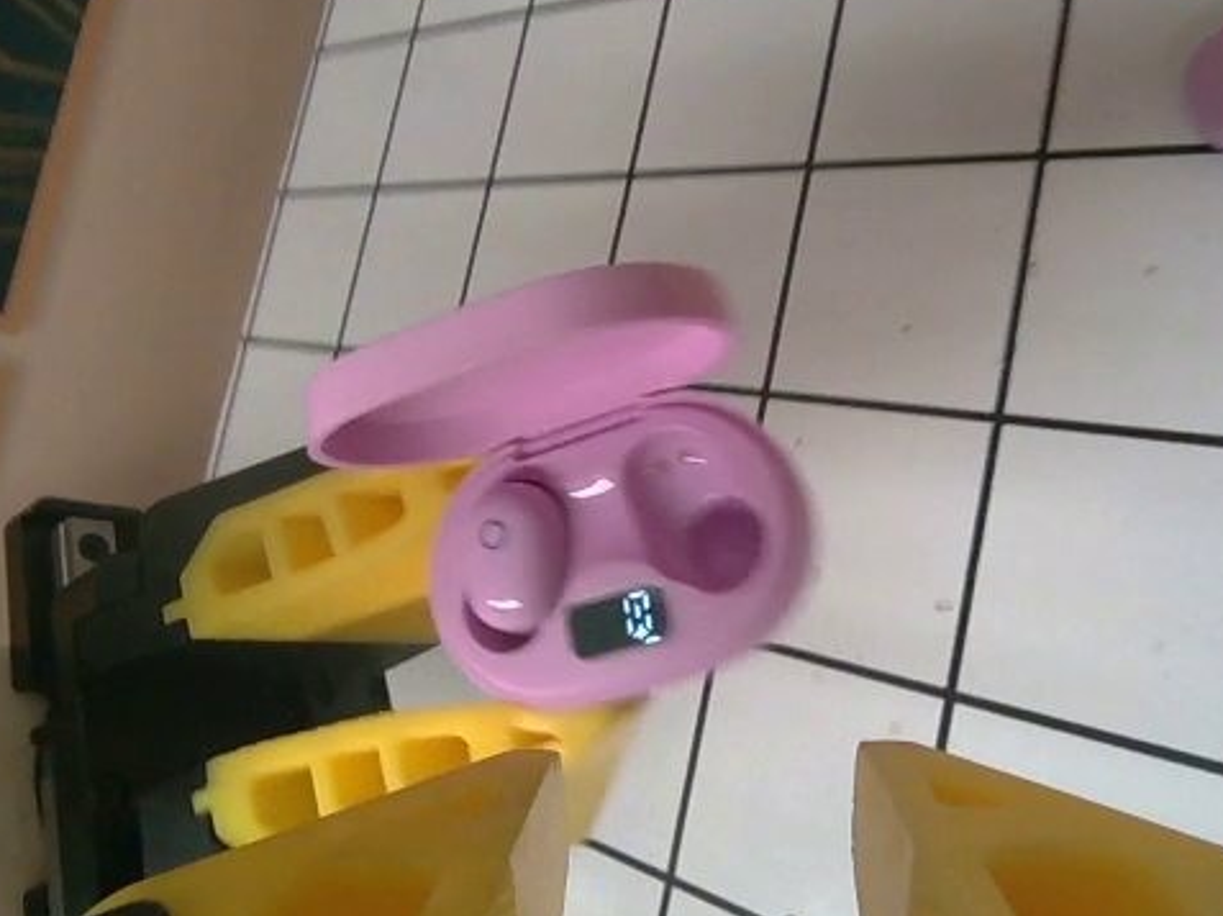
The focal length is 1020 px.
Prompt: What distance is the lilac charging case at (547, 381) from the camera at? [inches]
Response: 6 inches

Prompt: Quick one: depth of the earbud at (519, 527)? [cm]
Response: 14 centimeters

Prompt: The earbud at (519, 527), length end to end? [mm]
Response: 21 millimeters

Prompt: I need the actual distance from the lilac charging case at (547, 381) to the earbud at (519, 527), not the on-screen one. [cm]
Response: 2 centimeters

